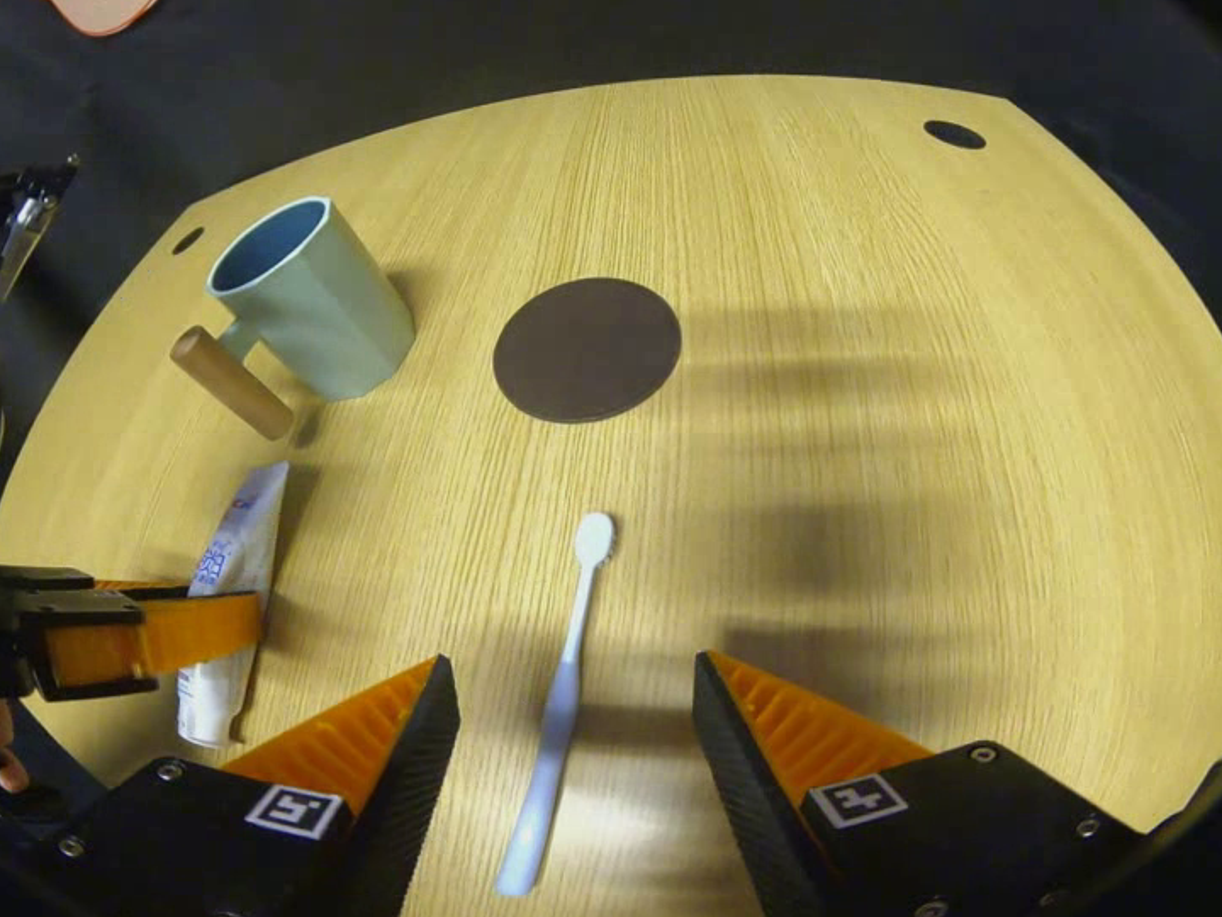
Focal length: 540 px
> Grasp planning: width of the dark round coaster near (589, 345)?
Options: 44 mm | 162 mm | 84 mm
84 mm
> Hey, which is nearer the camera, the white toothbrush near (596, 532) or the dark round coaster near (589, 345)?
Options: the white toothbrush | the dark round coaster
the white toothbrush
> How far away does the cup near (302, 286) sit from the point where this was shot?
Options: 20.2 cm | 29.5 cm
20.2 cm
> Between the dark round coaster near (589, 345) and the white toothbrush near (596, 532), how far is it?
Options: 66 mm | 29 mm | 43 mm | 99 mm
99 mm
